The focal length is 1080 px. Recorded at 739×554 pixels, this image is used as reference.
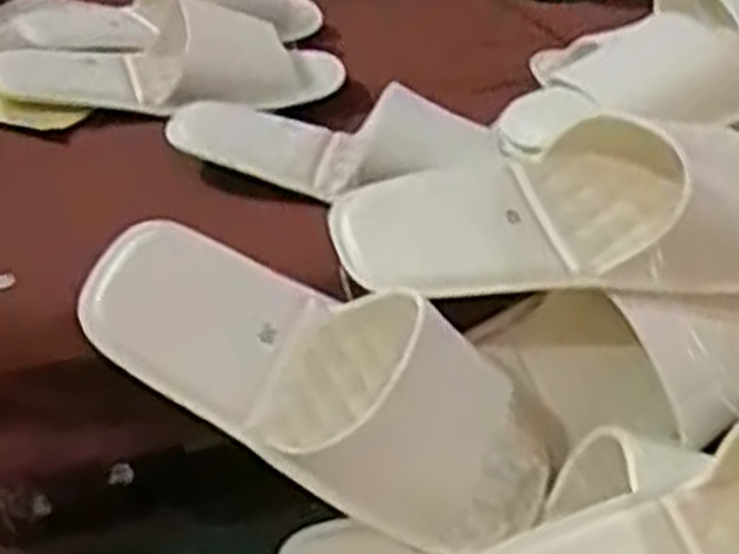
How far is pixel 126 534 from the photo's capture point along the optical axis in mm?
522

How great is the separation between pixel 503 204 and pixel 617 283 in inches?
2.70

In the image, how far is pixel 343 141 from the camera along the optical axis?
2.079 feet

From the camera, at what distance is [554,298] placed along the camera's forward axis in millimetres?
565

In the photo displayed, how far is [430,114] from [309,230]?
0.092 m

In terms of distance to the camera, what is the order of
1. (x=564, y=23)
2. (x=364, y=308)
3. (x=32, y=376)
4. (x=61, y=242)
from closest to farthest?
(x=32, y=376), (x=364, y=308), (x=61, y=242), (x=564, y=23)

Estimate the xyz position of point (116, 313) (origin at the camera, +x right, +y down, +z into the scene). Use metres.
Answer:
(-0.125, 0.018, 0.530)

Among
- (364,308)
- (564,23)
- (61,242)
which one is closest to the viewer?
(364,308)

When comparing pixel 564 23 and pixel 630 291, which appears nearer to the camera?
pixel 630 291

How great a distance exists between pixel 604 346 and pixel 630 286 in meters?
0.059

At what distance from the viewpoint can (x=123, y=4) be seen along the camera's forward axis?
0.829 meters

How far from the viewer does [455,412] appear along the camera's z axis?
1.613 ft

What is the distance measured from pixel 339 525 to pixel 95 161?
26.5 cm

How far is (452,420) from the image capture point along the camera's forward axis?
0.493 m

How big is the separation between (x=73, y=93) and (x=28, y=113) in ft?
0.130

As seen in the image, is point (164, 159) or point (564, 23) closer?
point (164, 159)

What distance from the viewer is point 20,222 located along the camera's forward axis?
596 millimetres

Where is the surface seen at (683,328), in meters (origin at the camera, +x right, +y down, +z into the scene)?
(0.153, 0.025, 0.534)

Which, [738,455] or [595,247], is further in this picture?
[595,247]

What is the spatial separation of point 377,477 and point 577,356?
134mm

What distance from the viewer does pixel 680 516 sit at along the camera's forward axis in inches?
18.07

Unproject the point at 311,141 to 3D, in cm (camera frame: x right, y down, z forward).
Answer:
(-3.4, -8.0, 63.5)

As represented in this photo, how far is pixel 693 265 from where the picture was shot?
1.672ft
